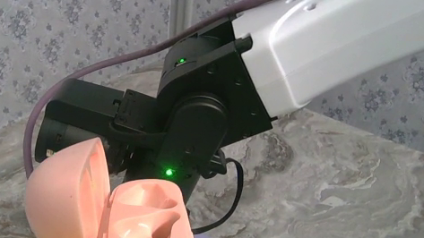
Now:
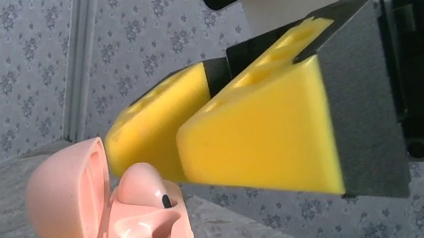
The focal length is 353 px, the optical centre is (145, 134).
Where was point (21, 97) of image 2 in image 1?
[130, 14]
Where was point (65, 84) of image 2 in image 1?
[170, 0]
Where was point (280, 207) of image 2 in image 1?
[405, 121]
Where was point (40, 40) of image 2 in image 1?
out of view
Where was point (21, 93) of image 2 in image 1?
[129, 11]
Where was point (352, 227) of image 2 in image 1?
out of view
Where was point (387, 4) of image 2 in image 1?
moved
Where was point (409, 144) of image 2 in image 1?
moved
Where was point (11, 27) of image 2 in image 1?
out of view
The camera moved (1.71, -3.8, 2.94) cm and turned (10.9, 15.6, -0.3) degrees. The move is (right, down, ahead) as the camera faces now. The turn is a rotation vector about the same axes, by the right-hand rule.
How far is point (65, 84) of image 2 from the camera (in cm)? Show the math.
Match in image 1: (170, 0)
Lens distortion: small
Without the rotation = (170, 0) rotated by (-10.9, -15.6, 0.3) degrees = (74, 71)
Shift in y = 71 − 84 = -13 px
Pixels from centre = 71 − 134 = -63 px
Depth = (focal length × move down − pixels from centre × move ahead) / shift = (353 × (-3.8) − (-63) × 2.94) / (-13) = (-1341.4 − (-185.22)) / (-13) = -1156.18 / (-13) = 88.9 cm
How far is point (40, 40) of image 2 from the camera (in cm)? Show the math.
Match in image 1: out of view, so can't triangulate
Estimated depth ≈ 75.8 cm
